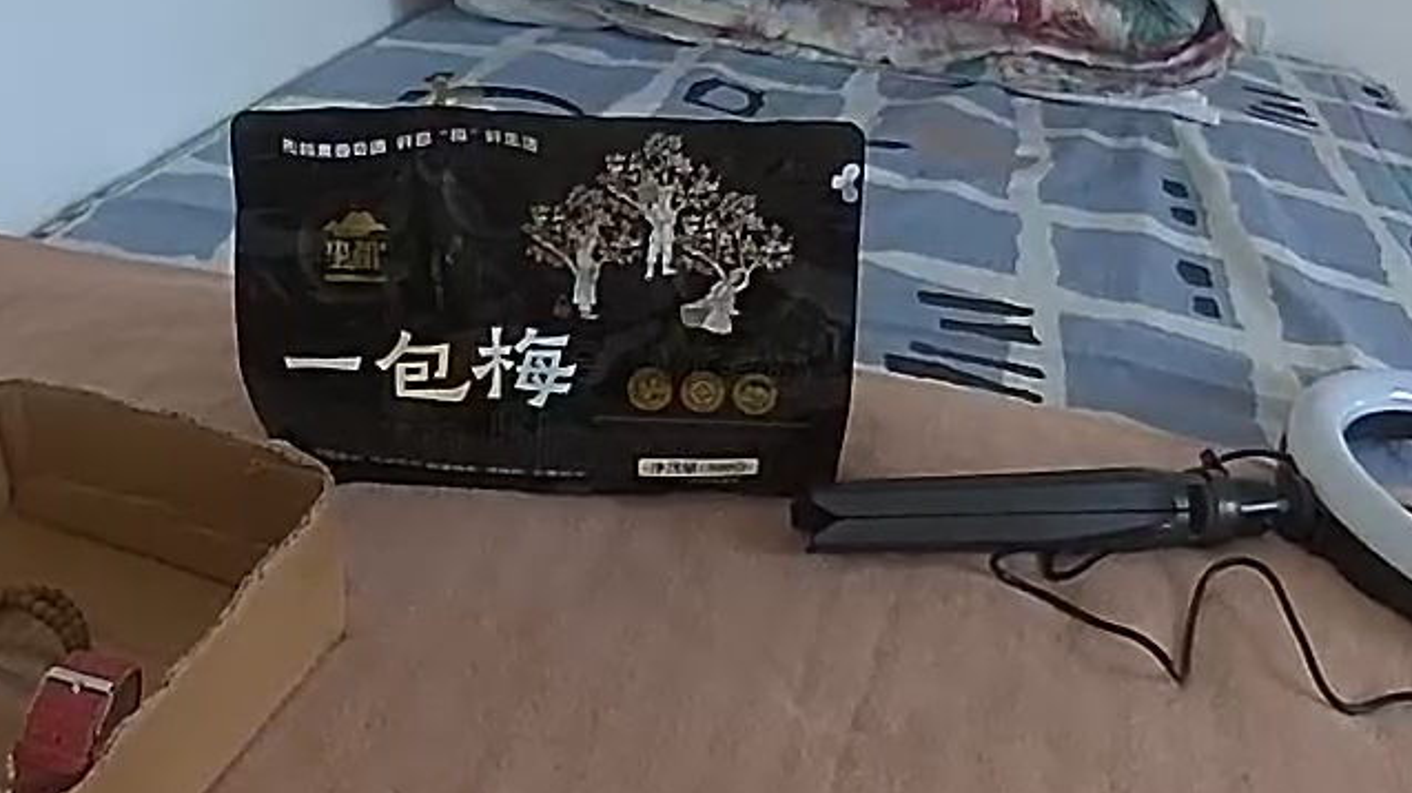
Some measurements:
Prompt: In image coordinates, must the black snack bag at <466, 295> move up or down to reach the red watch?
Response: Down.

Prompt: Against the black snack bag at <466, 295>, is the red watch nearer to or farther from the camera? Reply closer or farther.
Response: Closer.

Prompt: In image coordinates, is the black snack bag at <466, 295> located right or left of the red watch?
Response: Right.

Prompt: Would you say the black snack bag at <466, 295> is narrower than 300 millimetres? Reply YES or NO.
Response: YES.

